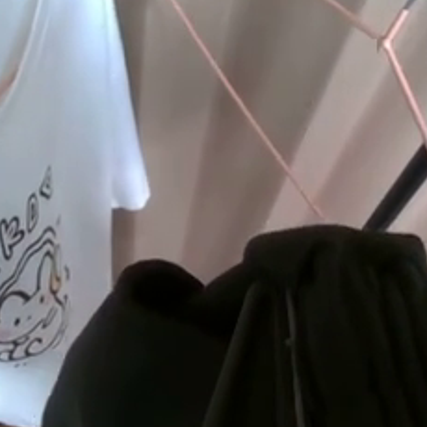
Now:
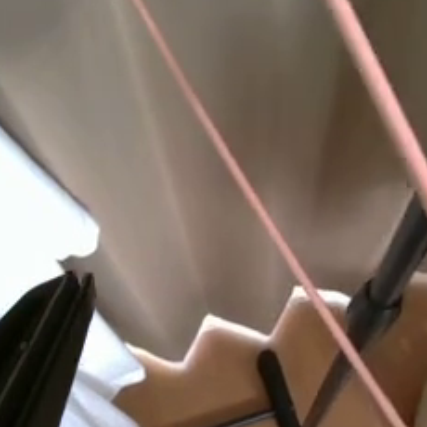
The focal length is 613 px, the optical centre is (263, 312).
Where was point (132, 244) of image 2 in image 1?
[156, 222]
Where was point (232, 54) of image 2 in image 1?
[283, 107]
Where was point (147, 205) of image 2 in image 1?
[179, 195]
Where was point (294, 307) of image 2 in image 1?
hidden
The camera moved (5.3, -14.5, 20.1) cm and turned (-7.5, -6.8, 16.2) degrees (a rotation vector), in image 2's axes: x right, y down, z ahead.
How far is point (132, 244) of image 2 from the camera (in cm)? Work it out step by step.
Same point in image 1: (156, 222)
Lens distortion: small
With the camera's turn undone = (156, 222) rotated by (7.5, 6.8, -16.2) degrees = (195, 165)
Disparity in y = 165 − 244 = -79 px
Pixels from centre = 165 − 312 = -147 px
Depth = (focal length × move down − pixels from centre × move ahead) ÷ disparity = (613 × (-14.5) − (-147) × 20.1) ÷ (-79) = (-8888.5 − (-2954.7)) ÷ (-79) = -5933.8 ÷ (-79) = 75.1 cm
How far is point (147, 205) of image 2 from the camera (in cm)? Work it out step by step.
Same point in image 1: (179, 195)
Lens distortion: small
With the camera's turn undone = (179, 195) rotated by (7.5, 6.8, -16.2) degrees = (209, 131)
Disparity in y = 131 − 205 = -74 px
Pixels from centre = 131 − 312 = -181 px
Depth = (focal length × move down − pixels from centre × move ahead) ÷ disparity = (613 × (-14.5) − (-181) × 20.1) ÷ (-74) = (-8888.5 − (-3638.1)) ÷ (-74) = -5250.4 ÷ (-74) = 71.0 cm
